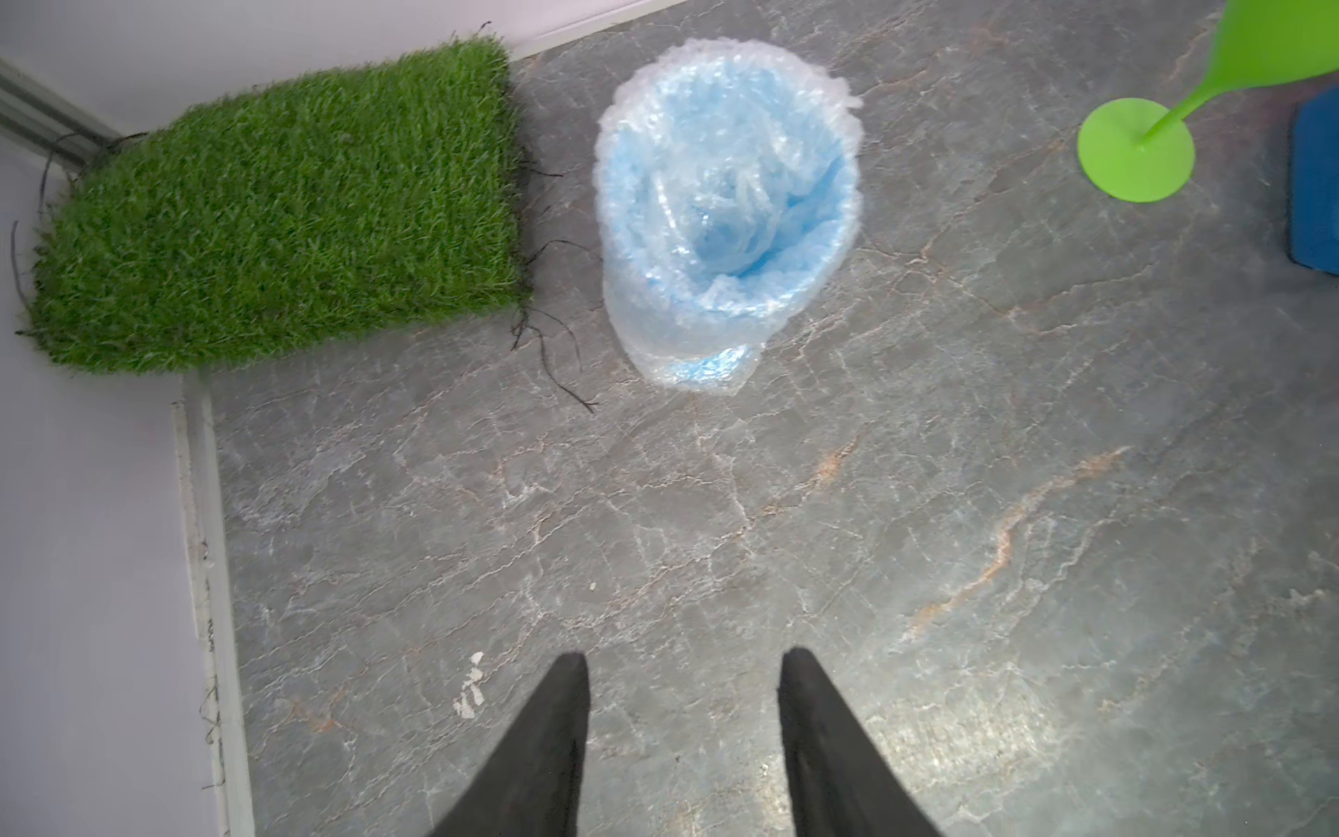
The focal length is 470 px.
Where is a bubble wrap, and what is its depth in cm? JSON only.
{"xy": [727, 176], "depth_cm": 18.5}
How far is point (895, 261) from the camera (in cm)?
32.6
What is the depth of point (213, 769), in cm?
31.0
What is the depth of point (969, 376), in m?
0.309
